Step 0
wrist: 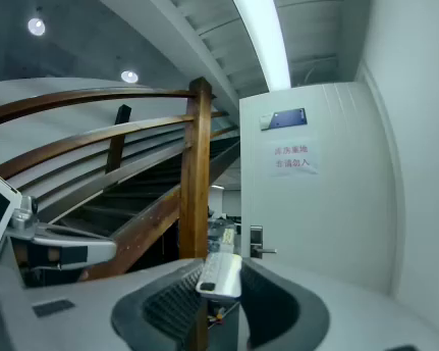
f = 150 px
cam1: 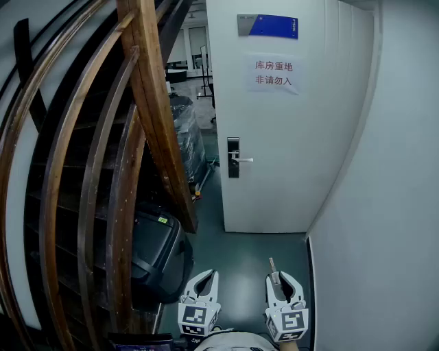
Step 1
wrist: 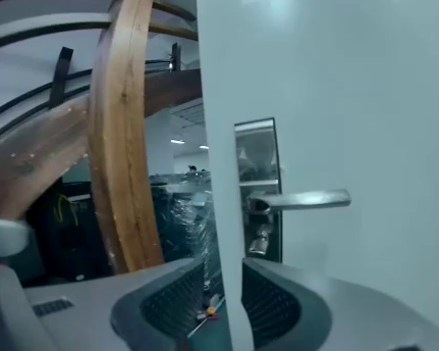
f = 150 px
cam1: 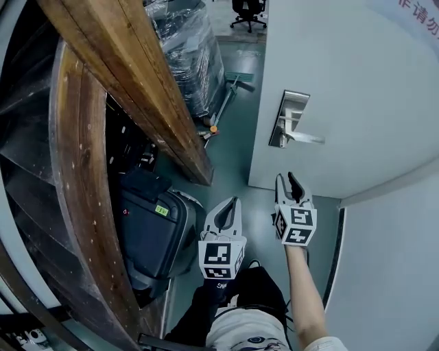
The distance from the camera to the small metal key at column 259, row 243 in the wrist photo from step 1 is 0.8 feet.
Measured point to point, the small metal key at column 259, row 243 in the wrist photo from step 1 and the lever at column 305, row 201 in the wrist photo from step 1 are 0.4 feet apart.
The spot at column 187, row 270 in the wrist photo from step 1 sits 0.3 feet from the camera.
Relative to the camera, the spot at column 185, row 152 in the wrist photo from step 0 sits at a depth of 3.7 feet.
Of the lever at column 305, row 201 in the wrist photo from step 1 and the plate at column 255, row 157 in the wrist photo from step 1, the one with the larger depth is the plate.
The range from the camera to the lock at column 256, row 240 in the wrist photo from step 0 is 2.7 feet.
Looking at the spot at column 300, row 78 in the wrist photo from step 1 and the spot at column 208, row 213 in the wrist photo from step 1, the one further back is the spot at column 208, row 213 in the wrist photo from step 1.
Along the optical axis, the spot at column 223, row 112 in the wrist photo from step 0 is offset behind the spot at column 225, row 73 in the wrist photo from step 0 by 0.8 feet.
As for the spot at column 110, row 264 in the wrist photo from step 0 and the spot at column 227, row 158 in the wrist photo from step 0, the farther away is the spot at column 227, row 158 in the wrist photo from step 0.
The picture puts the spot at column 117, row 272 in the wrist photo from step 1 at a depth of 1.4 feet.
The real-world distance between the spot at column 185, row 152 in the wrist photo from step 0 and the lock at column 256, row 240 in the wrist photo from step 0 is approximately 2.5 feet.
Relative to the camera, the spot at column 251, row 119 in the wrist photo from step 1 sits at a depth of 0.8 feet.
